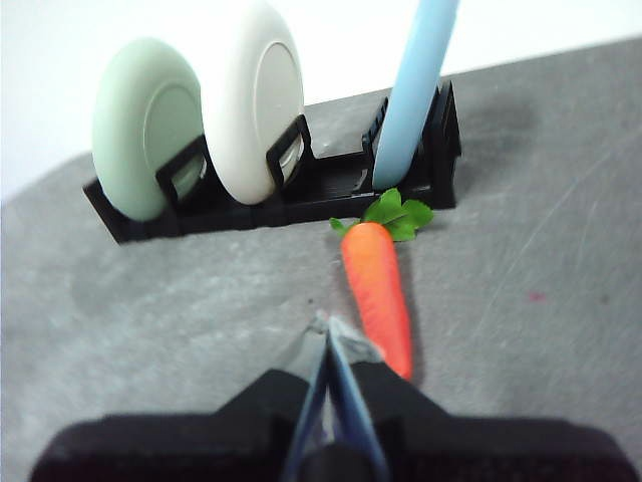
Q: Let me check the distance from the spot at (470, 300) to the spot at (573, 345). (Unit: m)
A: It comes to 0.067 meters.
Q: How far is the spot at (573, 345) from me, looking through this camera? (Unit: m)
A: The depth is 0.250 meters.
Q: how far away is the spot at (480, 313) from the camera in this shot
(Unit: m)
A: Roughly 0.290 meters.
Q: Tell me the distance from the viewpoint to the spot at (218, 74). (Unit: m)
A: The camera is 0.363 meters from the spot at (218, 74).
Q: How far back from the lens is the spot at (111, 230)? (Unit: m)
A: 0.538 meters, roughly.
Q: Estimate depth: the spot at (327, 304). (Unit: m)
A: Approximately 0.344 meters.
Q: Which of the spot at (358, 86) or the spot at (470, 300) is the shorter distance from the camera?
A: The spot at (470, 300) is in front.
